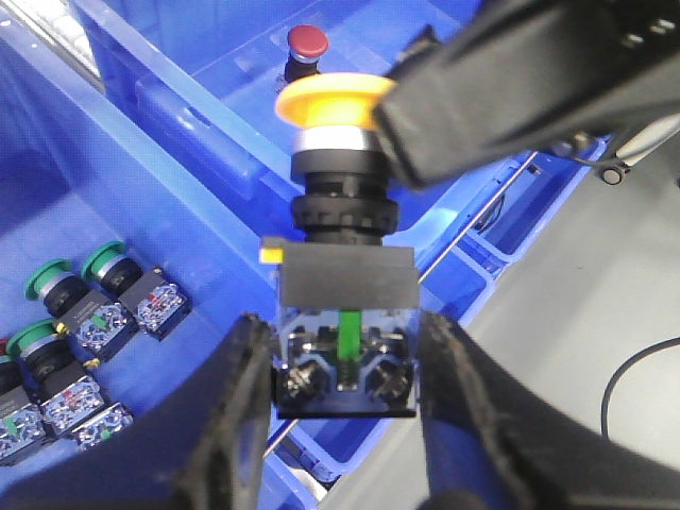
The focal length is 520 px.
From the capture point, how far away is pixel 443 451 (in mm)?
95

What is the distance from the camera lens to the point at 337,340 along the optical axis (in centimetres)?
12.0

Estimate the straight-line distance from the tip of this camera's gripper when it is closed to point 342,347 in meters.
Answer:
0.008

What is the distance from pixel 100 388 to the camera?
1.178 ft

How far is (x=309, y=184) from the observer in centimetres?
13.1

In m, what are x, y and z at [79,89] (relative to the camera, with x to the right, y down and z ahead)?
(-0.152, -0.083, 0.308)

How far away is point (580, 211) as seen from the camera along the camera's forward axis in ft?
5.585

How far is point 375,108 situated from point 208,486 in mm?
91

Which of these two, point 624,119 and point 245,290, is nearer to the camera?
point 624,119

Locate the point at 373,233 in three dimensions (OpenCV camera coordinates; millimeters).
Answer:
(8, 0, 129)

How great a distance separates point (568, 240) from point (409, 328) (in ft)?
5.471

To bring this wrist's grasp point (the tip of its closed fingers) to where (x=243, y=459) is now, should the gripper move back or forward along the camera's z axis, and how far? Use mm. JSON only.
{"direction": "back", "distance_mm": 28}

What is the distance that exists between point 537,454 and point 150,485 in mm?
43

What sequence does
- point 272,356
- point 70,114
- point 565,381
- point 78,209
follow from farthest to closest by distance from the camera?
point 565,381
point 78,209
point 70,114
point 272,356

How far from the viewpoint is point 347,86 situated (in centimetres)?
12.6

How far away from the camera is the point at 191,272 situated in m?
0.355

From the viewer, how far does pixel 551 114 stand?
0.404 feet

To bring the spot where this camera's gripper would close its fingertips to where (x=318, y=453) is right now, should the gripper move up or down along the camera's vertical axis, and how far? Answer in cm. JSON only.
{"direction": "down", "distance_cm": 28.3}

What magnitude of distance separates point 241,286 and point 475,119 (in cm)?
20.6

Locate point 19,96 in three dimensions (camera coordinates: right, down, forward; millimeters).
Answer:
(-227, -97, 373)

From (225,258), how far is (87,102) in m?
0.122

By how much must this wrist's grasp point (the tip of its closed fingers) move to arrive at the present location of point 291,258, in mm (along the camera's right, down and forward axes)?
(-11, -27, 6)

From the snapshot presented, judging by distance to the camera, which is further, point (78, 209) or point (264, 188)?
point (78, 209)

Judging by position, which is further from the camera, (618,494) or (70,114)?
(70,114)

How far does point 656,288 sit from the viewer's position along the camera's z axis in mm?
1567

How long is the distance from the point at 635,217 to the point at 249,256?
174.6 cm

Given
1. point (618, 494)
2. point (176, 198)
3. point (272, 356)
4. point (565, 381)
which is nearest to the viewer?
point (618, 494)
